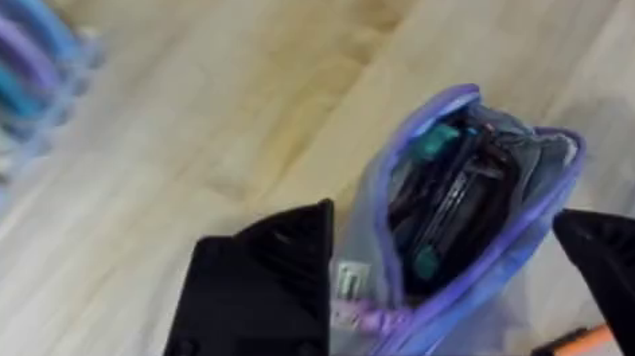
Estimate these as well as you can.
[INFO] camera range to the surface at (271, 110): 0.382 m.
[INFO] the surface at (437, 203) camera depth: 0.330 m.
[INFO] the surface at (171, 312) to the surface at (86, 178) straight line: 0.119 m.
[INFO] camera range to the surface at (171, 312): 0.341 m.
[INFO] range to the surface at (86, 178): 0.367 m.
